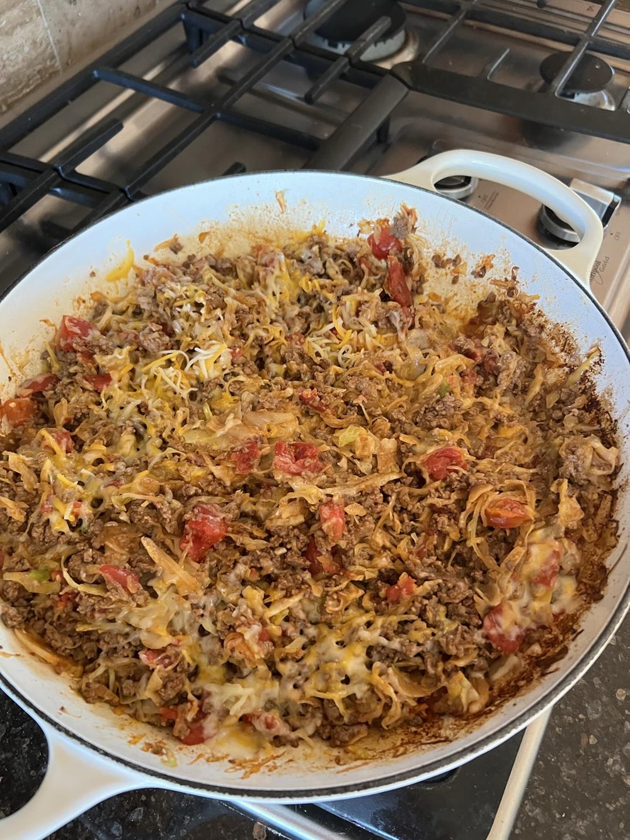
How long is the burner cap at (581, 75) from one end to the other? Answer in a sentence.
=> It comes to about 5.3 centimeters.
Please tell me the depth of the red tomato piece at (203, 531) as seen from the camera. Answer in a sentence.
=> I'd estimate 51.8 centimeters.
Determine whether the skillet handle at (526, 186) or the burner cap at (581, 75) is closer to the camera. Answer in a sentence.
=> The skillet handle is closer.
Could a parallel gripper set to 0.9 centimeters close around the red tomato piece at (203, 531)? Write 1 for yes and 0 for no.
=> 0
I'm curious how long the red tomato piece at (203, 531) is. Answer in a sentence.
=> I'd say 3.1 centimeters.
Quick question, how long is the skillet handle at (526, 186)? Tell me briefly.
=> About 11.4 centimeters, I think.
